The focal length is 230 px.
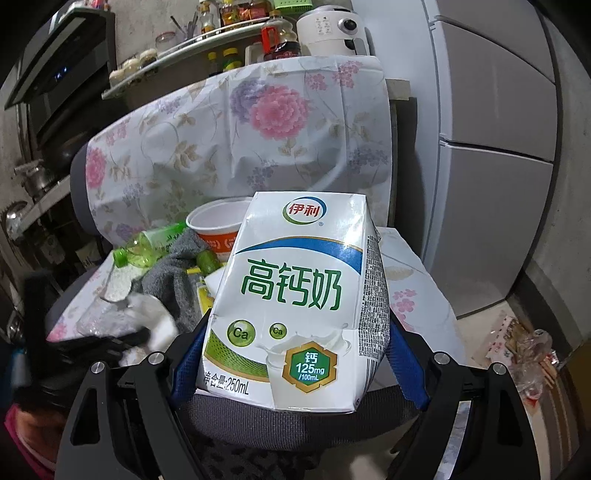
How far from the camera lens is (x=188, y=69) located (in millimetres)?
607

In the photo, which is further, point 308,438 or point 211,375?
point 308,438

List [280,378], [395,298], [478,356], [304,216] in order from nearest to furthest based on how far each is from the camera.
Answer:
[280,378], [304,216], [395,298], [478,356]

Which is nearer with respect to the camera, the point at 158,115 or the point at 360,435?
the point at 360,435

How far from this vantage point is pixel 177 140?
1.207ft

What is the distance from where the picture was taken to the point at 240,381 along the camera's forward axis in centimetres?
7.5

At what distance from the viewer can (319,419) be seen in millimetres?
163

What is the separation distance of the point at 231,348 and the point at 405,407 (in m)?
0.18

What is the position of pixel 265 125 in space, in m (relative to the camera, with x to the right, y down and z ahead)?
(-0.060, -0.233, 0.371)

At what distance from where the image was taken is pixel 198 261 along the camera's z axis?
0.33 meters

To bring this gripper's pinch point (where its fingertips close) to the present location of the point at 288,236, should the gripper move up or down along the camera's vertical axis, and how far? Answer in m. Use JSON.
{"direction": "up", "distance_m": 0.044}

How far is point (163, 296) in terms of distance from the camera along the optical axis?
260mm

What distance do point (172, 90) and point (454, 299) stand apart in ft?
4.32

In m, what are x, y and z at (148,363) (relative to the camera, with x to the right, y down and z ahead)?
(-0.054, 0.041, 0.063)

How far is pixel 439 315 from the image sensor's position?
21.9cm

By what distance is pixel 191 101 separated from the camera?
0.35 m

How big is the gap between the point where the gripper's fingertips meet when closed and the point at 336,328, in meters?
0.05

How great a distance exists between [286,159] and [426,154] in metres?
0.33

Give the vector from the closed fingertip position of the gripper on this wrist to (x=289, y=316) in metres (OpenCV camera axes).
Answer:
(-0.005, -0.010, -0.040)

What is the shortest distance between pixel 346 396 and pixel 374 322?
3.3cm

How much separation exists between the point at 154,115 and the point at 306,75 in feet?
1.06

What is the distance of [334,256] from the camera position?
0.332 ft

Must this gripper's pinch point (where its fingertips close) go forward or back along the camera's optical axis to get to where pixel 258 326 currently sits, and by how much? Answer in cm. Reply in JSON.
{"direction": "back", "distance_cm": 4.2}

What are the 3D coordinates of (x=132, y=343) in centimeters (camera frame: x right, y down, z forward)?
(-16.9, 9.4, 17.3)

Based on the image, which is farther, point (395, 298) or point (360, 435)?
point (395, 298)

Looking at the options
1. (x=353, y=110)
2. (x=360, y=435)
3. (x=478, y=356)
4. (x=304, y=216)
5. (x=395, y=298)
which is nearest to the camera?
(x=304, y=216)

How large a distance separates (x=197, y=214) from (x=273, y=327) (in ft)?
1.23
